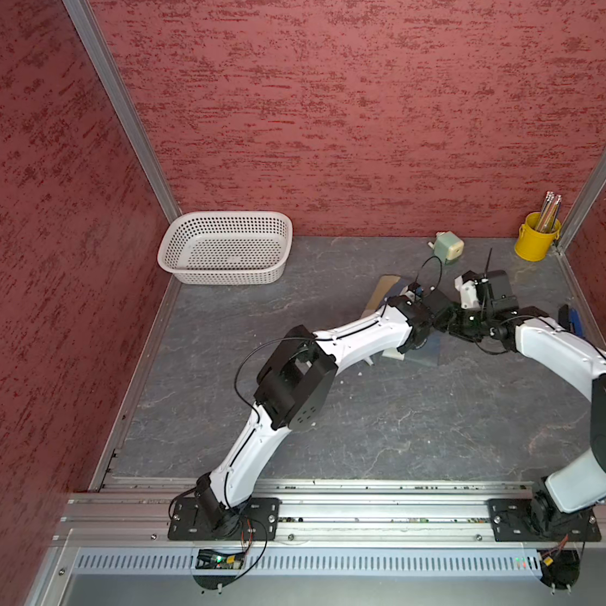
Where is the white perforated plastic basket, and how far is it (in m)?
(246, 245), 1.211 m
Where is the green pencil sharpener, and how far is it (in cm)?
(447, 247), 112.6 cm
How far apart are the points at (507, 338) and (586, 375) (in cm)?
16.7
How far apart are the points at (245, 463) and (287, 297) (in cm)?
54.2
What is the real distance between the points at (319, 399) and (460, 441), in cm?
44.4
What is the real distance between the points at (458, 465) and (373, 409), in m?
0.210
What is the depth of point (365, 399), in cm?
91.2
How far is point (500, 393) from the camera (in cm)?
92.7
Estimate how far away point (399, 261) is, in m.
1.182
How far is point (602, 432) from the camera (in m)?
0.484
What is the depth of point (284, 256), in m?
1.070
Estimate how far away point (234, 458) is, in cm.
61.7
